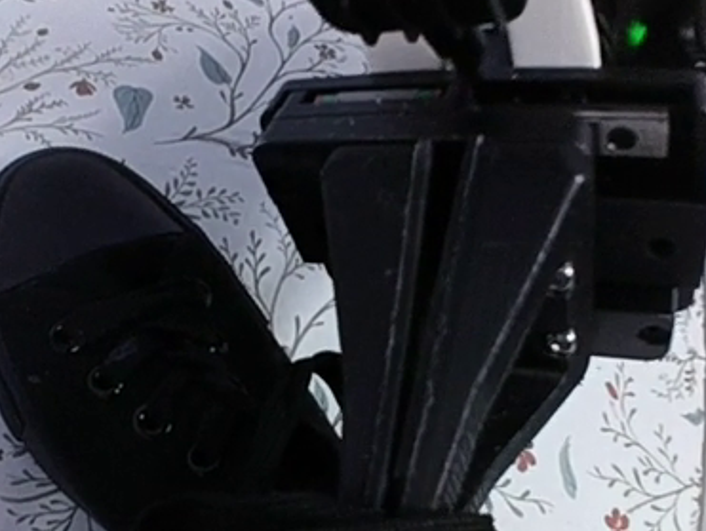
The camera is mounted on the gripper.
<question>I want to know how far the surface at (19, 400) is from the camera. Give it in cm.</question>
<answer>15.5 centimeters</answer>
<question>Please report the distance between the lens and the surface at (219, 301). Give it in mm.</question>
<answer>196 millimeters</answer>
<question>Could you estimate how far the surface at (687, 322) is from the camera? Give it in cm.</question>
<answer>40.9 centimeters</answer>
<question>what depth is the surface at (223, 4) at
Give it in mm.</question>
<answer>373 millimeters</answer>
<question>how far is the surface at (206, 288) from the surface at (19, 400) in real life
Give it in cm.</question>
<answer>6.6 centimeters</answer>
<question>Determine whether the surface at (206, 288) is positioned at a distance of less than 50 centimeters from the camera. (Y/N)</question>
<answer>Y</answer>
